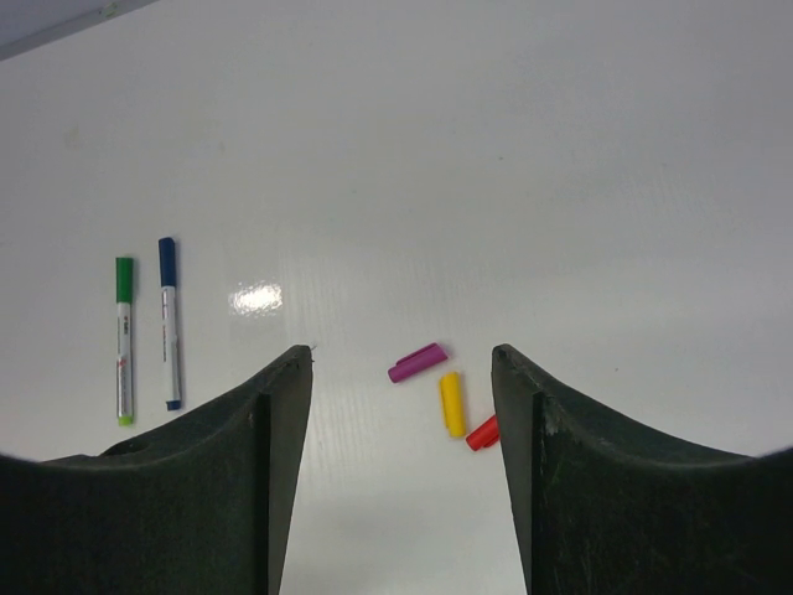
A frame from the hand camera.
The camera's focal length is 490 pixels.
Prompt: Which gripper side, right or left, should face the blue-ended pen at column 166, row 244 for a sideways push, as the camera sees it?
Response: Left

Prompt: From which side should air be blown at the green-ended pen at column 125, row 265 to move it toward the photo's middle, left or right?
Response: Left

